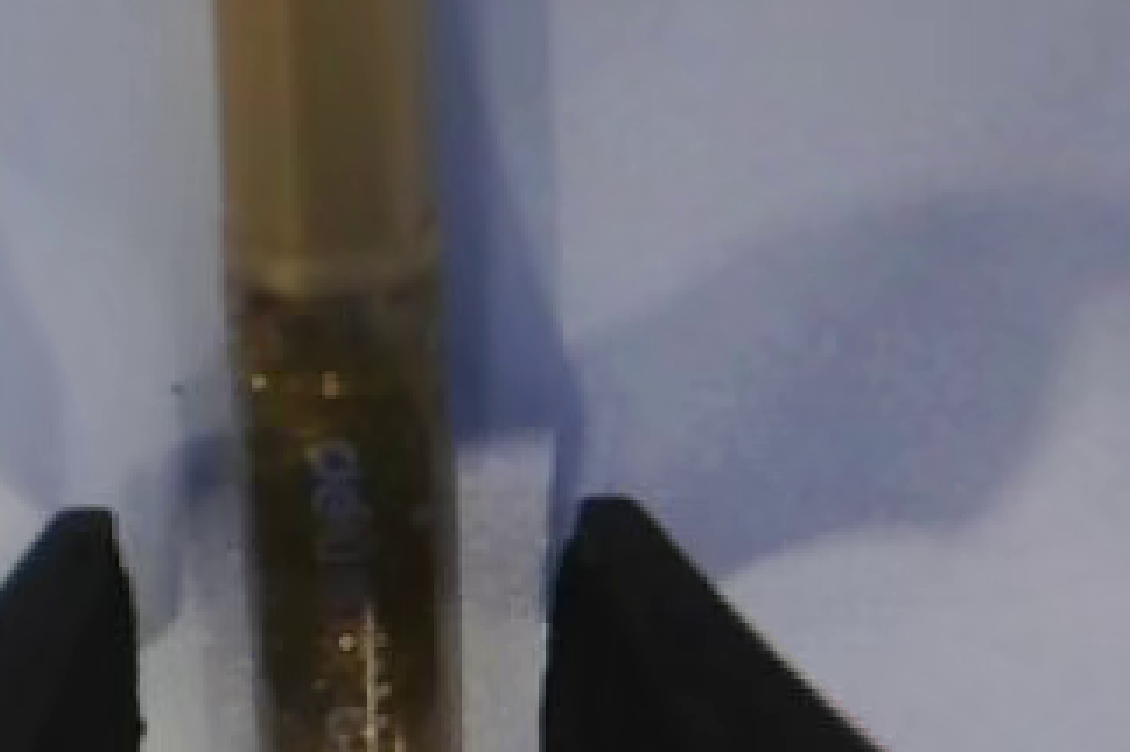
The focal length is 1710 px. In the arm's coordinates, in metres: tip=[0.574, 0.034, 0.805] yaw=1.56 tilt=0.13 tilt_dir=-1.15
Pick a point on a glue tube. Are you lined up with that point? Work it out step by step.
Glue tube: pixel (334, 473)
Where the gripper would land: (330, 554)
Error right in the image ≈ 0.001 m
Error up in the image ≈ 0.013 m
Image right, in the arm's axes = (cos(yaw), sin(yaw)) = (cos(1.56), sin(1.56)) = (0.011, 1.000)
Image up, in the arm's axes = (-sin(yaw), cos(yaw)) = (-1.000, 0.011)
Move = error right × image right + error up × image up = 0.001 × (0.011, 1.000) + 0.013 × (-1.000, 0.011) = (-0.013, 0.001) m
New position = tip + move = (0.574, 0.034) + (-0.013, 0.001) = (0.561, 0.035) m
Distance to move = √((-0.013)² + 0.001²) = 0.013 m
Lined up (within 0.02 m)? 0.013 < 0.02, so yes
